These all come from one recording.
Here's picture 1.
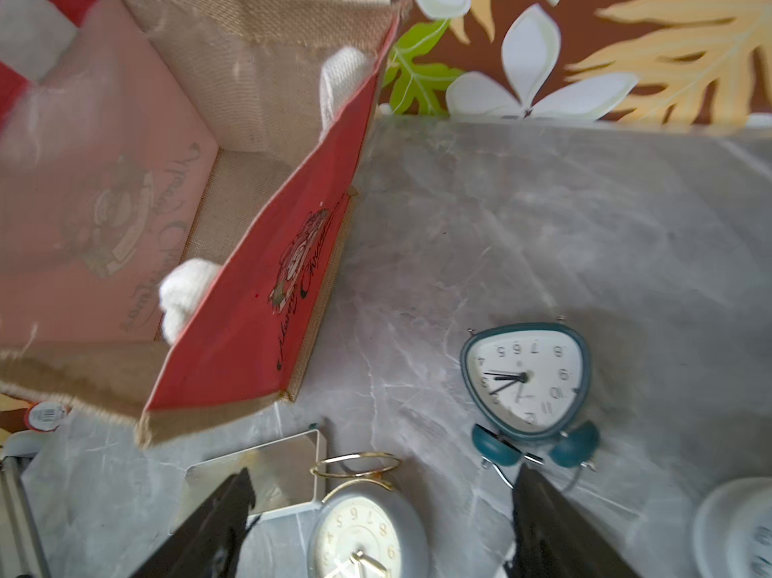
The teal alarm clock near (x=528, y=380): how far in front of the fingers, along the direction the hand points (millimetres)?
133
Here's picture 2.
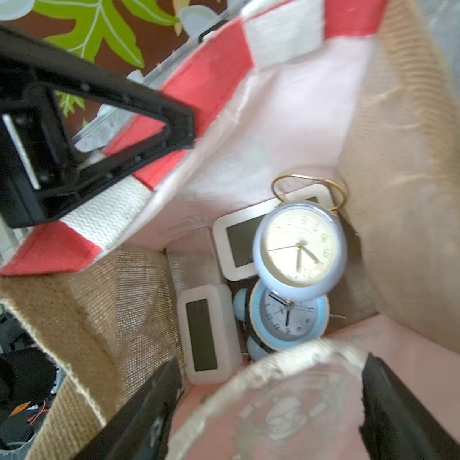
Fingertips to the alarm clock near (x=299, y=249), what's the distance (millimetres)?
141
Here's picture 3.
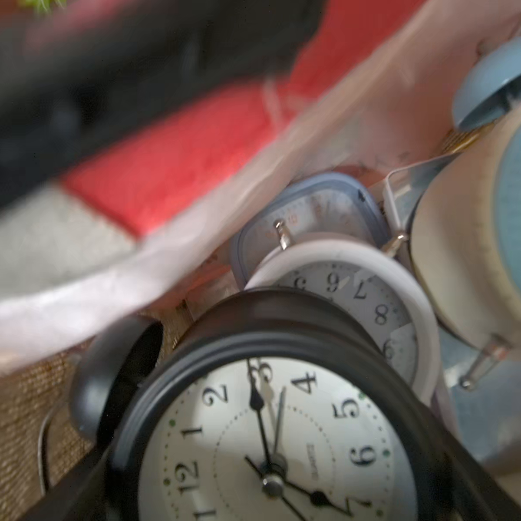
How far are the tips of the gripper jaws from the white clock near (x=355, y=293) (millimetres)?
57
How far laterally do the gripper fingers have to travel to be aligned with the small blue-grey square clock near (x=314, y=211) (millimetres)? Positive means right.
+29
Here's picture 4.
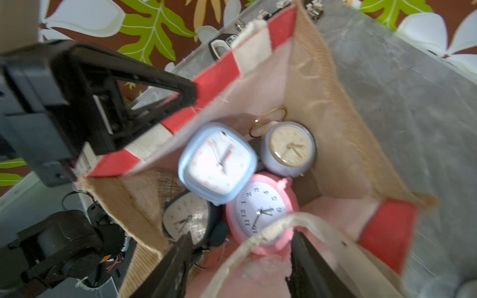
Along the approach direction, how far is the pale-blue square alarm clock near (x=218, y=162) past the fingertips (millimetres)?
124
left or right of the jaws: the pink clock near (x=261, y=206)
right
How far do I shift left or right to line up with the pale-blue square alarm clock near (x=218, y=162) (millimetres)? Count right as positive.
-27
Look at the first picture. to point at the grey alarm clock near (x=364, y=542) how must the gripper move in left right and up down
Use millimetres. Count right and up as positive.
-8, -162
